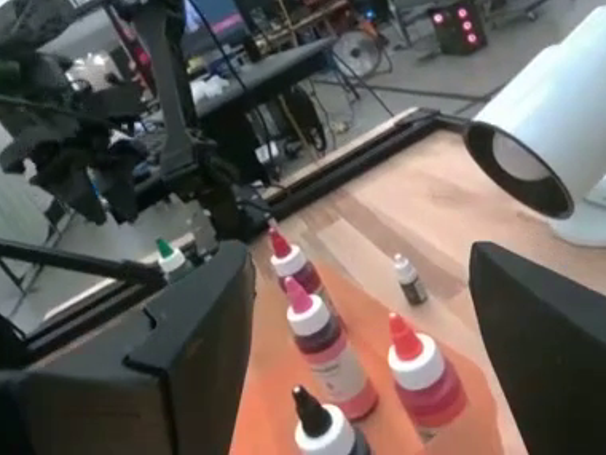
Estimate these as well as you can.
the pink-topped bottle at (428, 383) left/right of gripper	right
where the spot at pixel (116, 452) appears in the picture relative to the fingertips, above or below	below
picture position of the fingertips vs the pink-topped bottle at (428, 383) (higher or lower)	higher
